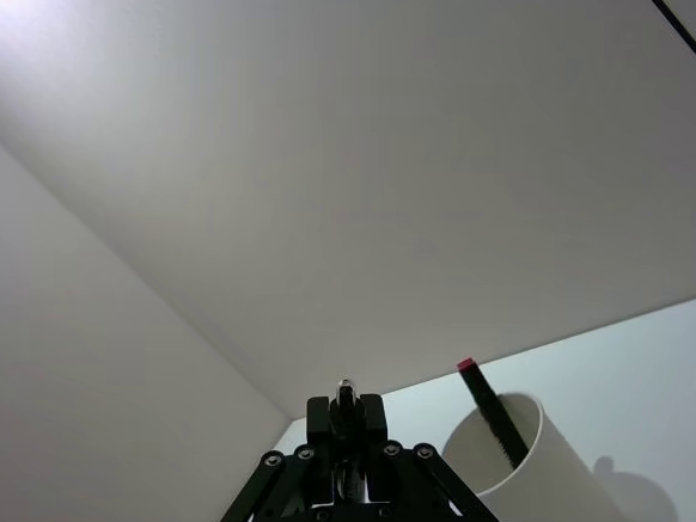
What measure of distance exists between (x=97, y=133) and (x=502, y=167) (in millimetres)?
572

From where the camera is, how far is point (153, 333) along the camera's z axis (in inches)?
33.43

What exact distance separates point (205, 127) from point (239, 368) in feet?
1.692

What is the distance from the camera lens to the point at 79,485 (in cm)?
69.5

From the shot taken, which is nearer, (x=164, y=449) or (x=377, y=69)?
(x=377, y=69)

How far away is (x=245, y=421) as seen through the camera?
0.893 meters

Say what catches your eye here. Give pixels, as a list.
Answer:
- cup (533, 467)
- red-capped pen (492, 413)

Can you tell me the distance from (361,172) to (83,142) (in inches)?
18.38

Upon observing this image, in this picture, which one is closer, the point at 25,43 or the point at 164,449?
the point at 25,43

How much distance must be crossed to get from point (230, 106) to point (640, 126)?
1.354 feet

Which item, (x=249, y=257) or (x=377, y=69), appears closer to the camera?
(x=377, y=69)

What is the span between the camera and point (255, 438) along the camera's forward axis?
2.920 ft

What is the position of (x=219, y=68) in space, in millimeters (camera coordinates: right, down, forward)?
(-143, -214, 520)

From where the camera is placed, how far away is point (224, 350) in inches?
35.80

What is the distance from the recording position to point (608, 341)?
486 mm

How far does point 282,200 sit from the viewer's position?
23.62 inches

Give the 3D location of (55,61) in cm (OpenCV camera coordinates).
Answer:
(-39.5, -27.0, 62.5)

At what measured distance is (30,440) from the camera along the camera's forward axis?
679 millimetres
